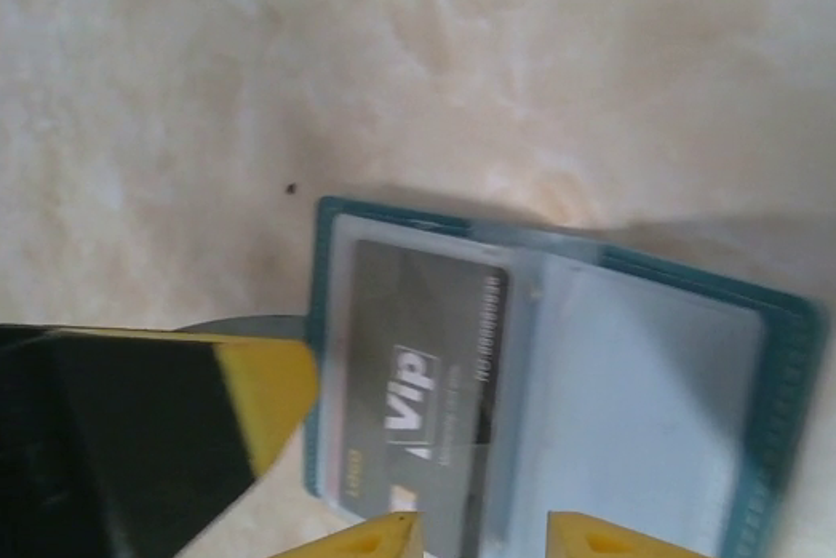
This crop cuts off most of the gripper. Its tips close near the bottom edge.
camera range to the grey card at (416, 378): 0.178 m
the grey card at (416, 378) left/right from fingers: Left by 0.019 m
